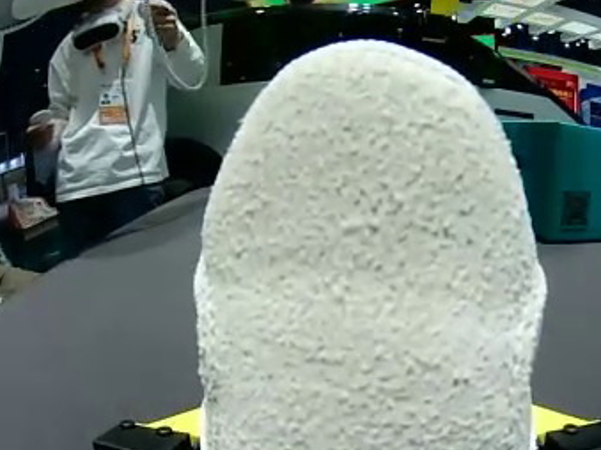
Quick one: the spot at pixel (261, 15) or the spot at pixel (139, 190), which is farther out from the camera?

The spot at pixel (261, 15)

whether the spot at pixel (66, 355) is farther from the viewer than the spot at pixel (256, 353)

Yes

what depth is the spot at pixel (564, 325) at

19.3cm

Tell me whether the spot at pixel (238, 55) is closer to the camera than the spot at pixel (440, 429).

No

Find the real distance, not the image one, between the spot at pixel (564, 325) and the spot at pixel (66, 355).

33.9cm

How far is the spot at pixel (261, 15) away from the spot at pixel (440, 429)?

287.6cm

